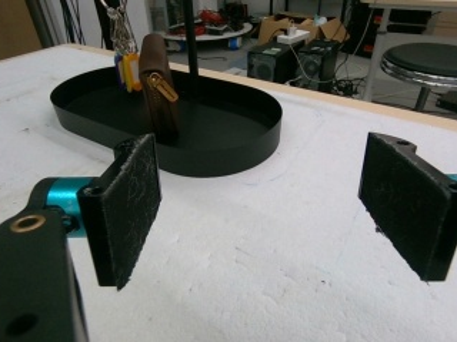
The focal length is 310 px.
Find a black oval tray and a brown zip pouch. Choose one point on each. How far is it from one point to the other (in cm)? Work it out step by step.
Black oval tray: pixel (230, 118), depth: about 37.4 cm
Brown zip pouch: pixel (160, 96), depth: about 29.5 cm
Offset in the image plane: about 6.6 cm
Depth offset = 37.4 - 29.5 = 7.9 cm
Total distance = sqrt(offset in the image plane^2 + depth offset^2) = sqrt(6.6^2 + 7.9^2) = 10.3 cm
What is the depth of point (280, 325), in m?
0.173
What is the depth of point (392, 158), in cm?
9.2
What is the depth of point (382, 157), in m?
0.097
